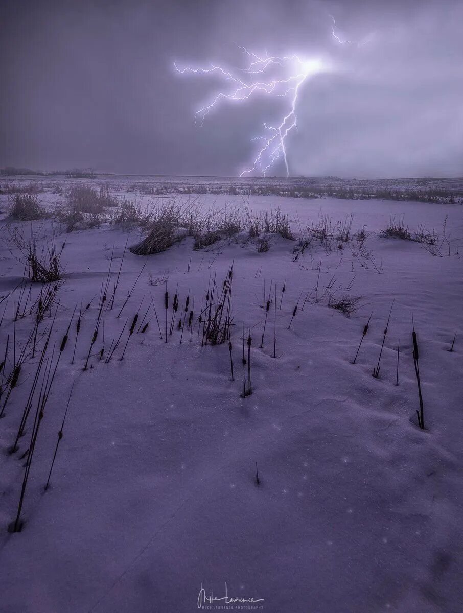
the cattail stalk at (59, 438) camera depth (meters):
1.93
